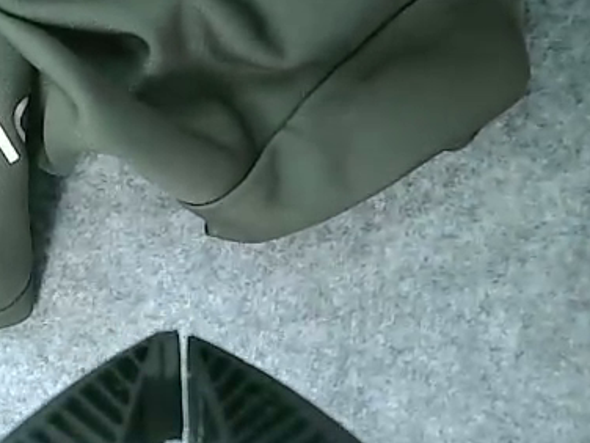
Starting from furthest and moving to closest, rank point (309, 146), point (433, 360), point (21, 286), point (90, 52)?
point (433, 360), point (21, 286), point (309, 146), point (90, 52)

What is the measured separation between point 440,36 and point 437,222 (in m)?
0.063

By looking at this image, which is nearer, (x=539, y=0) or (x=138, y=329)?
(x=539, y=0)

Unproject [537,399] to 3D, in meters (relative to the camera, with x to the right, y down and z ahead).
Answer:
(0.079, 0.059, 0.244)

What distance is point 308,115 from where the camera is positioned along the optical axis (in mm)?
199

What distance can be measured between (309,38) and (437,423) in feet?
0.448

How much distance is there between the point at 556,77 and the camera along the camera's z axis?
8.72 inches

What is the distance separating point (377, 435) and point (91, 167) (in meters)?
0.134

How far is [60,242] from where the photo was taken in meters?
0.235

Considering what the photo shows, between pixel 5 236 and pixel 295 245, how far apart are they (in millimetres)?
91

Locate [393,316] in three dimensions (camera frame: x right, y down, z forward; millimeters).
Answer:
(32, 31, 239)

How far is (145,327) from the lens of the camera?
9.52 inches

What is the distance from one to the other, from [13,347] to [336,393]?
0.116 m

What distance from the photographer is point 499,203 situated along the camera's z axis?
230 mm

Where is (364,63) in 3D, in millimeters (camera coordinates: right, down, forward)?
(19, -42, 194)

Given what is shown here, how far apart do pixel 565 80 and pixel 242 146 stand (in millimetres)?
102

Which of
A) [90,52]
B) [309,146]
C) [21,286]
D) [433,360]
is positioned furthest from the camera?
[433,360]

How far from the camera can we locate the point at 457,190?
0.752 feet

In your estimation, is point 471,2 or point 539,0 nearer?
point 471,2

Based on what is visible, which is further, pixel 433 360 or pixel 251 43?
pixel 433 360

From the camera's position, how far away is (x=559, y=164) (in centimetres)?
22.7

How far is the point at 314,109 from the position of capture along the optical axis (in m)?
0.199

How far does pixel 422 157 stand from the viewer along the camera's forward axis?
203 millimetres
